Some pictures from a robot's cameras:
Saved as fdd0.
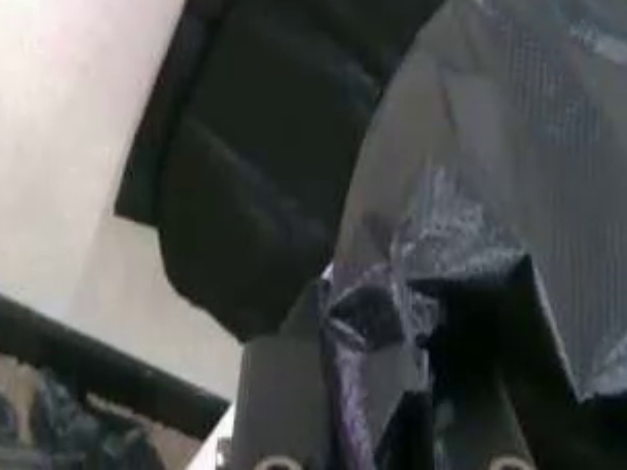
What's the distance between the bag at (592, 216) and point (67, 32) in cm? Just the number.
36.5
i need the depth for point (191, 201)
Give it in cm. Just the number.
40.8
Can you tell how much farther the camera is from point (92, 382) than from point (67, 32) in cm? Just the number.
17.9
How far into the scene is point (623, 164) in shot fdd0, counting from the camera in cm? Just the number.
12.5
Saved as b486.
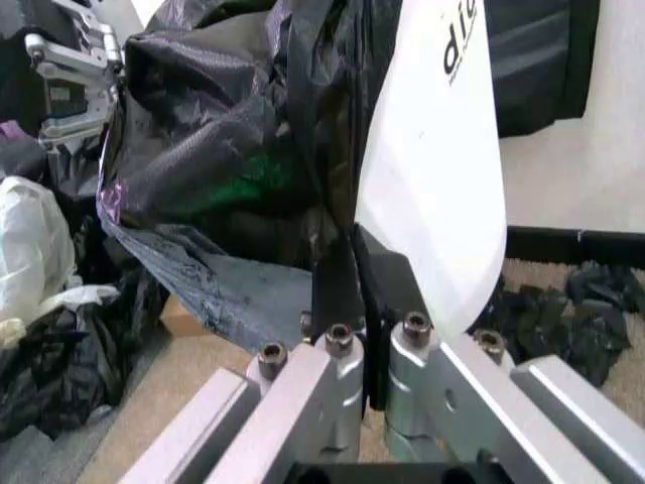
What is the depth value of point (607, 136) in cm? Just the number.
41.6
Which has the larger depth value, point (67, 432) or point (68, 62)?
point (67, 432)
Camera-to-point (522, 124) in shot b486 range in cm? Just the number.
38.8
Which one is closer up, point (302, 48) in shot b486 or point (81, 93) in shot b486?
point (302, 48) in shot b486
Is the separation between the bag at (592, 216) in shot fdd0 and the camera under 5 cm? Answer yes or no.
no
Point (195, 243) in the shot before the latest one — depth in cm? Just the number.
41.4
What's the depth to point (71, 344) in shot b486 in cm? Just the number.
69.1
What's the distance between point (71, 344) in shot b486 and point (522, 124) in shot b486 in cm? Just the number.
86.6
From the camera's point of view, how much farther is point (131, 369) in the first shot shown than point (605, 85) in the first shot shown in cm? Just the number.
45.7
